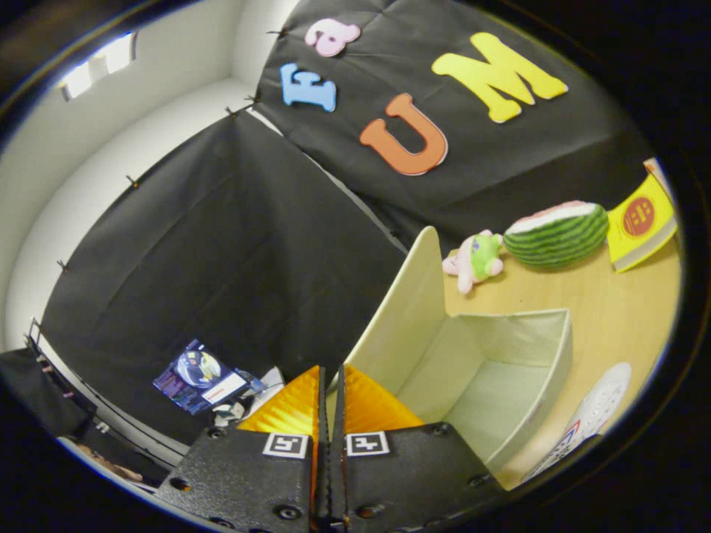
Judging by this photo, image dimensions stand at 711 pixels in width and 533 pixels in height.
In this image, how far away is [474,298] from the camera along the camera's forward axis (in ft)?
2.030

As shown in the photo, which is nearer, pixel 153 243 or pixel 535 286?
pixel 535 286

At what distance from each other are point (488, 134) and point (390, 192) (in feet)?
1.726

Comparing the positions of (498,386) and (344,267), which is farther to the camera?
(344,267)

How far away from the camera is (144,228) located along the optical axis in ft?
2.593

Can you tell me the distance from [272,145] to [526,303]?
1.275 m

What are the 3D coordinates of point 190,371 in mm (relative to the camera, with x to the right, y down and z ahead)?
(-694, 517, 768)

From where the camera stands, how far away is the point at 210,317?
0.915 meters

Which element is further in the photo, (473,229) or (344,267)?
(344,267)

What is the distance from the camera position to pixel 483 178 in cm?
67.6

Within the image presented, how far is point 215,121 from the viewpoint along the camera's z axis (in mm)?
939

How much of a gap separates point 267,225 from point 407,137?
0.723 metres

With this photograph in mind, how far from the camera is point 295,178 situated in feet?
3.462

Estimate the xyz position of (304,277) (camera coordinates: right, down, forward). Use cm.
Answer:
(-22.8, 5.4, 106.0)

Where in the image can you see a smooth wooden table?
(620,312)

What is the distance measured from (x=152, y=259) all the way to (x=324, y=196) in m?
0.868

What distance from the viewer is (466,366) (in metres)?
0.377

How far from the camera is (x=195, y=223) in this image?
2.962 feet
